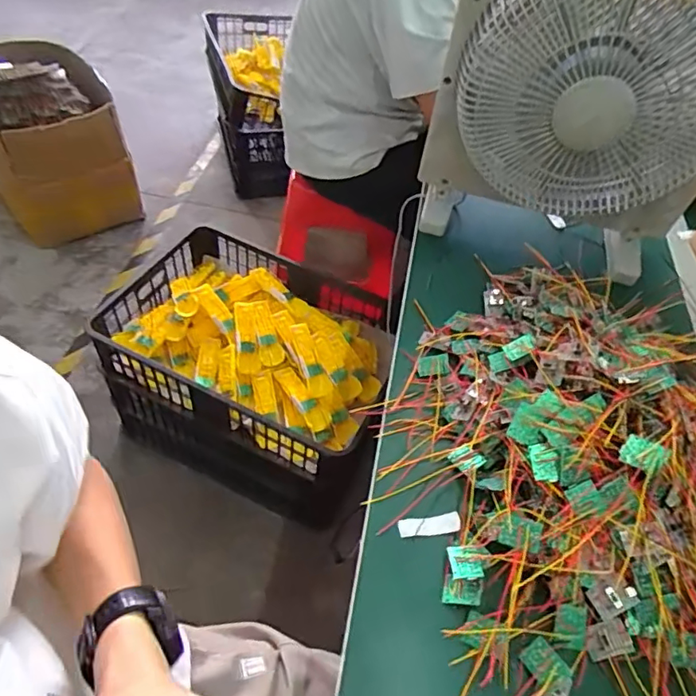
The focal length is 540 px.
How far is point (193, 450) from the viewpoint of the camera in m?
1.23

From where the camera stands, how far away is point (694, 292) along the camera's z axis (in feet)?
2.69

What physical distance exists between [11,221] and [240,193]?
2.625ft

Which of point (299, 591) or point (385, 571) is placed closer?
point (385, 571)

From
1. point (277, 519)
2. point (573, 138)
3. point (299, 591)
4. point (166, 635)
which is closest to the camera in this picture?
point (166, 635)

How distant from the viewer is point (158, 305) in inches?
48.95

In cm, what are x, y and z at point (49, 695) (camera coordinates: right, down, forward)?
(-16.2, 18.9, 29.2)

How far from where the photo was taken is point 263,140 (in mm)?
1889

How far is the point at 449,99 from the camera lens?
0.71 metres

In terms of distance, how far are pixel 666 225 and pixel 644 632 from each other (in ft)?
1.81

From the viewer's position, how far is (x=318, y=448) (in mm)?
948

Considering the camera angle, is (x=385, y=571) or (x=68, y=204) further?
(x=68, y=204)

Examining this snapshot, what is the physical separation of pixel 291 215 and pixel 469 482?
3.513ft

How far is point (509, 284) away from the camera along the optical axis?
741 millimetres

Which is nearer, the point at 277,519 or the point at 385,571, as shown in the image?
the point at 385,571

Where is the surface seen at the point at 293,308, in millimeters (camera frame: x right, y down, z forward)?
(-125, -90, 1228)

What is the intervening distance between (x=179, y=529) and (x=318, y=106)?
0.98 metres

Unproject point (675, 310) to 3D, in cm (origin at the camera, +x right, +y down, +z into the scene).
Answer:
(41.3, -4.8, 67.7)

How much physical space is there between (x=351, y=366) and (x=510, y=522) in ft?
2.25

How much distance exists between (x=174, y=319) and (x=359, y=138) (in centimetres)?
57.6

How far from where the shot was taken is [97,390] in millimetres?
1477

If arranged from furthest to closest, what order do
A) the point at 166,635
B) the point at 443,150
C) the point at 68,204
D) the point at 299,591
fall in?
the point at 68,204 > the point at 299,591 > the point at 443,150 > the point at 166,635

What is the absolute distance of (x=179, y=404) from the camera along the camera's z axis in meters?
1.11
